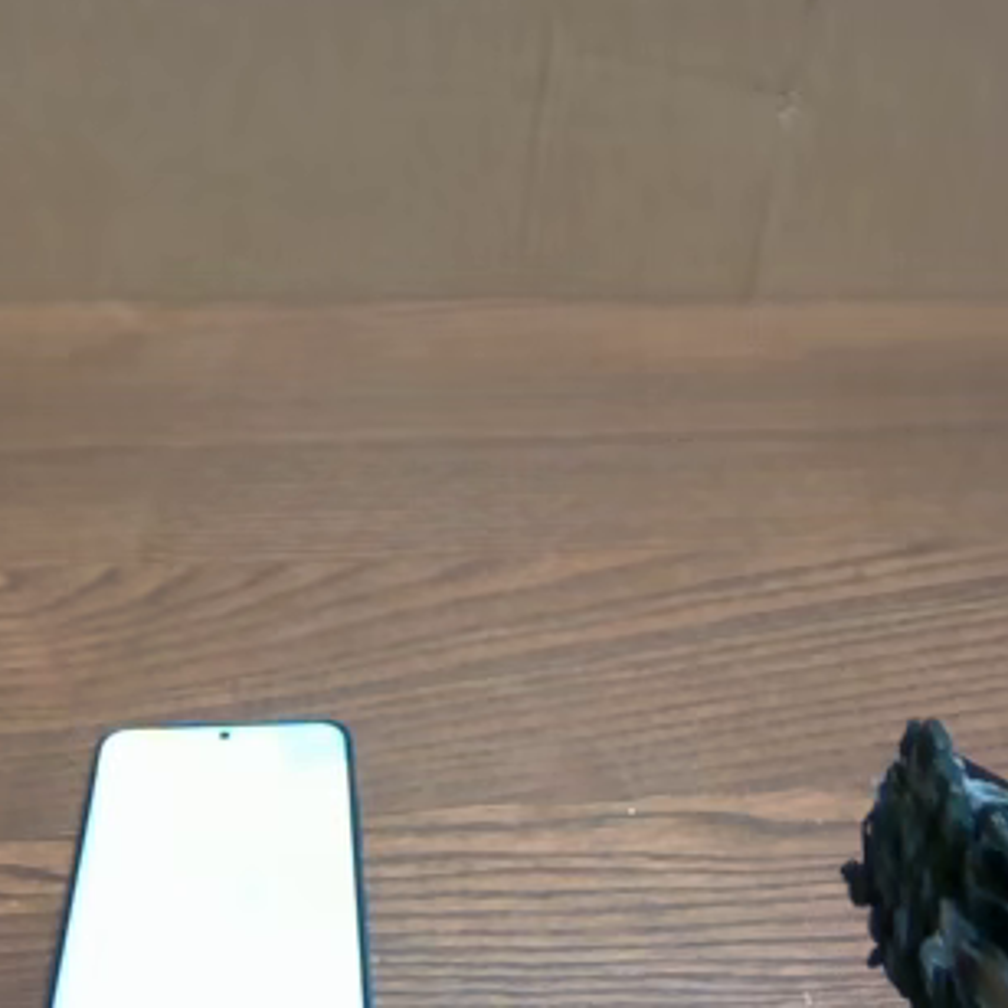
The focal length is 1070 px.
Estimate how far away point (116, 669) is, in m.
0.35
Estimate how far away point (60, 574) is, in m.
0.40
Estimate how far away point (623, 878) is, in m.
0.29
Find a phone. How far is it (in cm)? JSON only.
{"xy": [211, 924], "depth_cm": 26.3}
